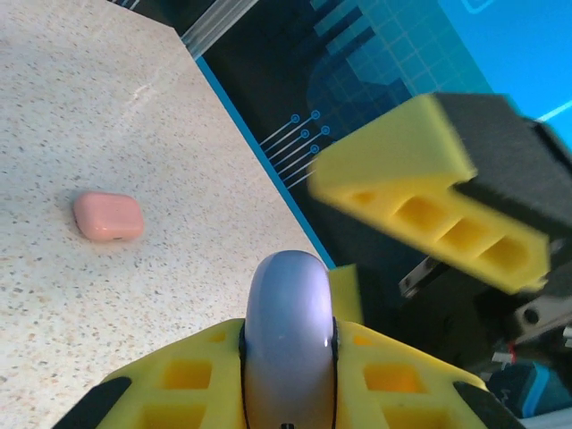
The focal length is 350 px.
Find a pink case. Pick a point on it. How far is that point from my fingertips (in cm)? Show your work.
Where the fingertips would meet: at (290, 341), depth: about 9.3 cm
Pink case: at (105, 216), depth: about 29.6 cm
Ahead = object depth - fingertip depth = 29.6 - 9.3 = 20.3 cm
Right of the fingertips: about -15.5 cm
Down from the fingertips: about -3.2 cm
Straight-line distance = sqrt(ahead^2 + right^2 + down^2) = sqrt(20.3^2 + (-15.5)^2 + (-3.2)^2) = 25.7 cm
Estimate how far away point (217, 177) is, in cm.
52.1
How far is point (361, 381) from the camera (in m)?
0.07
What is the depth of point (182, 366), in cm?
7.0
